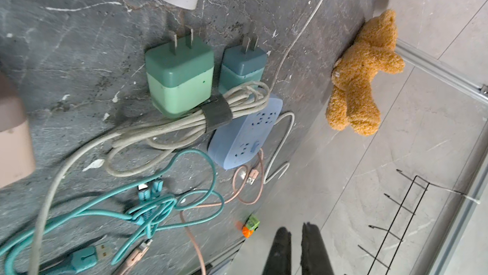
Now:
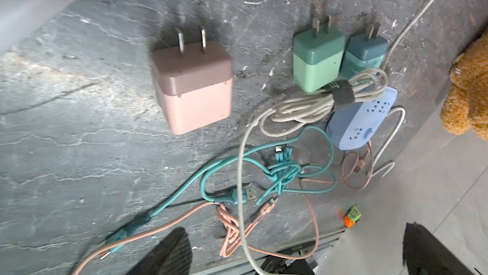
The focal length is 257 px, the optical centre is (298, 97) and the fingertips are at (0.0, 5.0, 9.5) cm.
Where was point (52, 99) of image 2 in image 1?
out of view
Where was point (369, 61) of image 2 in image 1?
[248, 75]
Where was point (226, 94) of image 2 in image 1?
[18, 144]
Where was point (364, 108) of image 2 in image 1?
[248, 122]
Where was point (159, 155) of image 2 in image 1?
out of view
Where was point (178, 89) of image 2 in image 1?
out of view
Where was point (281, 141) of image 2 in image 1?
[148, 176]
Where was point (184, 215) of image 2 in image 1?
out of view
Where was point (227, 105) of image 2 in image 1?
[25, 158]
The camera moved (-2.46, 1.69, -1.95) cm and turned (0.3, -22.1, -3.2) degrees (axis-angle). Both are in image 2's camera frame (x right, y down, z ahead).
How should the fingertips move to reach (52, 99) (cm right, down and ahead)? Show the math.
In image 1: out of view, so can't triangulate
Depth: about 13.1 cm
Right of the camera = (x - centre x) * depth / focal length = (52 - 298) * 13.1 / 257 = -12.5 cm
Down from the camera = (y - centre y) * depth / focal length = (99 - 97) * 13.1 / 257 = 0.1 cm
From the fingertips = (right, down, depth) - fingertips = (-12.5, 0.1, 13.1) - (0.0, 5.0, 9.5) = (-12.5, -4.9, 3.6) cm
Between the fingers? no
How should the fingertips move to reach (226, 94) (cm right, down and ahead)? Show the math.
In image 1: (18, 144)
Lens distortion: small
With the camera's turn undone = (18, 144) rotated by (-0.3, 22.1, 3.2) degrees = (175, 124)
Parallax in x = 175 - 226 = -51 px
Pixels from centre = 175 - 298 = -123 px
Depth = (focal length * move right - pixels from centre * move ahead) / parallax = (257 * (-2.46) - (-123) * (-1.95)) / (-51) = (-632.22 - 239.85) / (-51) = -872.07 / (-51) = 17.1 cm
Right of the camera = (x - centre x) * depth / focal length = (226 - 298) * 17.1 / 257 = -4.8 cm
Down from the camera = (y - centre y) * depth / focal length = (94 - 97) * 17.1 / 257 = -0.2 cm
From the fingertips = (right, down, depth) - fingertips = (-4.8, -0.2, 17.1) - (0.0, 5.0, 9.5) = (-4.8, -5.2, 7.6) cm
Between the fingers? no
